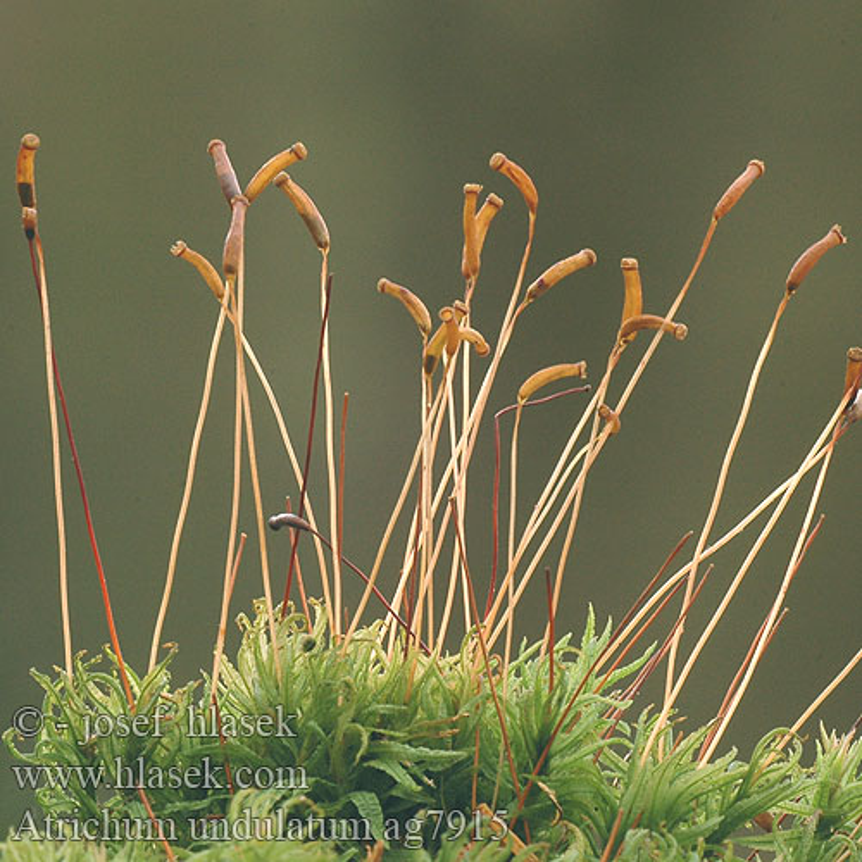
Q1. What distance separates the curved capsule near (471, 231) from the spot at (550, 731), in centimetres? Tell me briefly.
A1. approx 2.3 cm

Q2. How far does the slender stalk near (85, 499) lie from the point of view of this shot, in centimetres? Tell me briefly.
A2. About 8.2 cm from the camera.

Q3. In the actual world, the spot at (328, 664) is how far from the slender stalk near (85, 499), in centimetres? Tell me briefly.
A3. approx 1.3 cm

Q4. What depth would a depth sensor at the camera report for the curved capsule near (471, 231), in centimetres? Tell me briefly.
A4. 8.8 cm or so.

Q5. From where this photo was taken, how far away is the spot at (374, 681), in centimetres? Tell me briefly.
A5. 8.5 cm from the camera.

